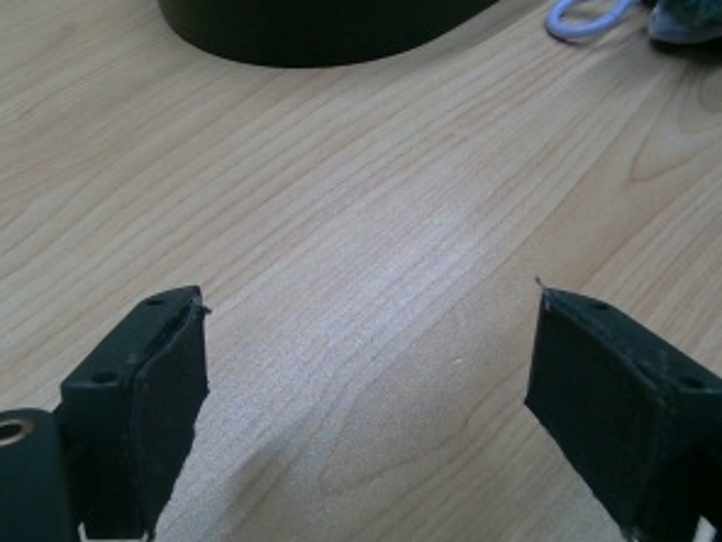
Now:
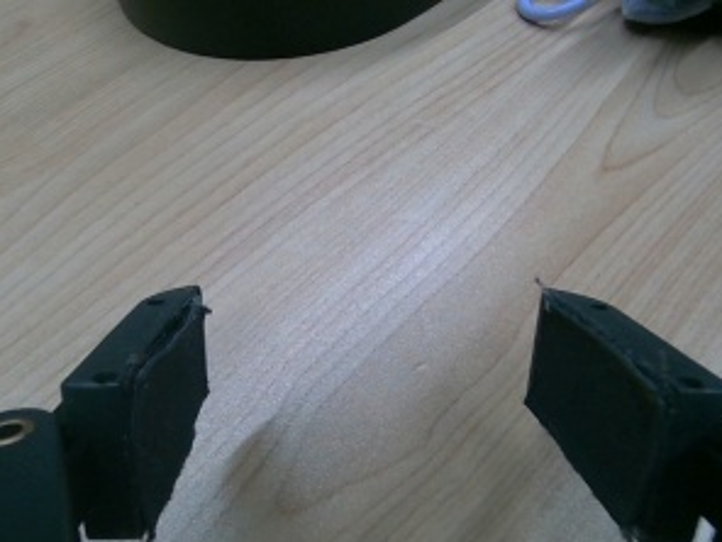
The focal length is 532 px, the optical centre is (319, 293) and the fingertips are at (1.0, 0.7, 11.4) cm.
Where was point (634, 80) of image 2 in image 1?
[660, 96]
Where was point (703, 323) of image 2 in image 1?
out of view
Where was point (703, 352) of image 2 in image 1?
out of view
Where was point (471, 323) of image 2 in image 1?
[505, 322]
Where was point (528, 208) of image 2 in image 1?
[558, 215]
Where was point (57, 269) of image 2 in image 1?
[105, 260]
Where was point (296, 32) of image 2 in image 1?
[333, 43]
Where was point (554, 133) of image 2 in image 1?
[583, 144]
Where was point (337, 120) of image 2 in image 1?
[374, 127]
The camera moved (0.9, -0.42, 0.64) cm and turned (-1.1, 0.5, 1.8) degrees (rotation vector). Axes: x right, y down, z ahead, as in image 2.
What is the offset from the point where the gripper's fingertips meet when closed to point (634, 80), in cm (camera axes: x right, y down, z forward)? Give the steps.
Same point in image 1: (660, 96)
Lens distortion: small
Without the rotation = (660, 96) rotated by (1.1, -0.5, -1.8) degrees = (650, 75)
Disparity in x = 650 − 634 = 16 px
Pixels from centre = 650 − 319 = 331 px
Depth = (focal length × move right − pixels from centre × move ahead) / disparity = (532 × 0.9 − 331 × 0.64) / 16 = (478.8 − 211.84) / 16 = 266.96 / 16 = 16.7 cm
Right of the camera ≈ 10.0 cm
Down from the camera ≈ -6.8 cm
From the fingertips = (right, down, depth) − fingertips = (10.0, -6.8, 16.7) − (1.0, 0.7, 11.4) = (9.0, -7.5, 5.3) cm
If I closed now, would that point be between the fingertips? no
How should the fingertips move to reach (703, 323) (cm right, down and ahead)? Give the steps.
Same point in image 1: out of view, so can't triangulate
Estimated depth ≈ 12.4 cm
Right of the camera = (x − centre x) × depth / focal length = (703 − 319) × 12.4 / 532 = 9.0 cm
Down from the camera = (y − centre y) × depth / focal length = (323 − 293) × 12.4 / 532 = 0.7 cm
From the fingertips = (right, down, depth) − fingertips = (9.0, 0.7, 12.4) − (1.0, 0.7, 11.4) = (8.0, 0.0, 1.0) cm
If I closed now, would that point be between the fingertips? no
